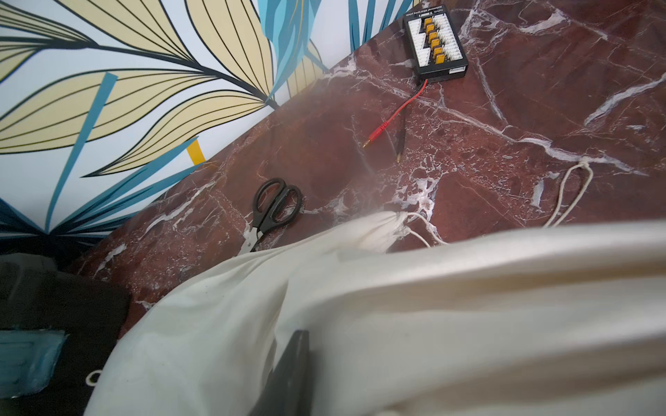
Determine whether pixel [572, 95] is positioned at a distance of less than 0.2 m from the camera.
no

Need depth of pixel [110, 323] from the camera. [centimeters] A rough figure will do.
approx. 27 cm

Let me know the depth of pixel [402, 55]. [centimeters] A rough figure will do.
approx. 39 cm

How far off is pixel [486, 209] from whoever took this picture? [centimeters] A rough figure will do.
approx. 26 cm

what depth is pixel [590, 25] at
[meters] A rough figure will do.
approx. 0.33 m

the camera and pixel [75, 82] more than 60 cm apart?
no

